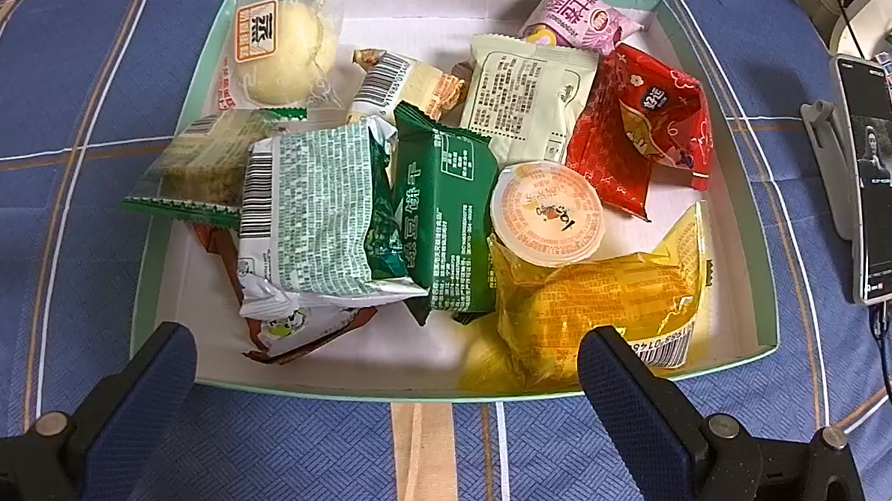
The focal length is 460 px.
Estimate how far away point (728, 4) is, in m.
0.292
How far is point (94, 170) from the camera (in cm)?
24.5
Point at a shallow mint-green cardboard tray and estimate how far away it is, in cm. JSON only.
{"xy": [743, 190], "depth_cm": 18.5}
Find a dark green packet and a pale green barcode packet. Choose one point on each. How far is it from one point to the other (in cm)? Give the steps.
Dark green packet: at (447, 207), depth ≈ 16.6 cm
Pale green barcode packet: at (319, 222), depth ≈ 15.3 cm
Offset across the image ≈ 4.5 cm
Depth offset = 16.6 − 15.3 = 1.3 cm
Total distance = √(offset across the image² + depth offset²) = √(4.5² + 1.3²) = 4.7 cm
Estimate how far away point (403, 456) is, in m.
0.167
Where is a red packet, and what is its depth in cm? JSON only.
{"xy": [645, 129], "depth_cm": 20.0}
